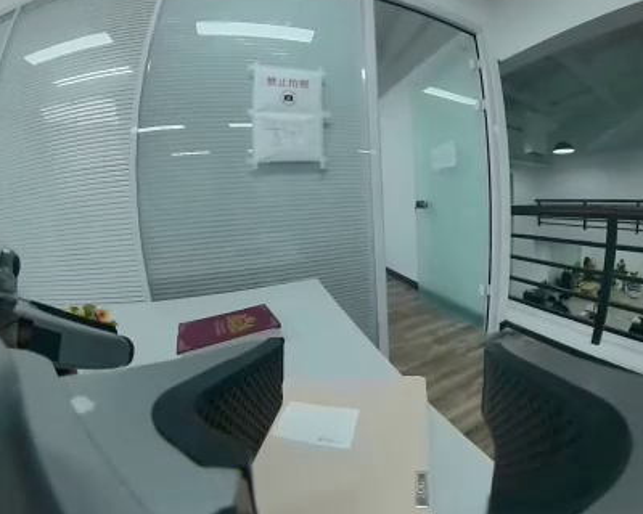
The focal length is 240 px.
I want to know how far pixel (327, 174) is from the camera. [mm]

The depth is 1082 millimetres.

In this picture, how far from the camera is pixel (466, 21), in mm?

About 992 millimetres from the camera.

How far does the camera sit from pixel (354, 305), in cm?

Estimated at 124.1 centimetres.

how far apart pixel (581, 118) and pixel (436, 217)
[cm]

423.5 centimetres

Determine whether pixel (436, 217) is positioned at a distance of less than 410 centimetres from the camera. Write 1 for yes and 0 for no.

1

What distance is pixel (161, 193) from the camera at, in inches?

That's 38.0 inches.

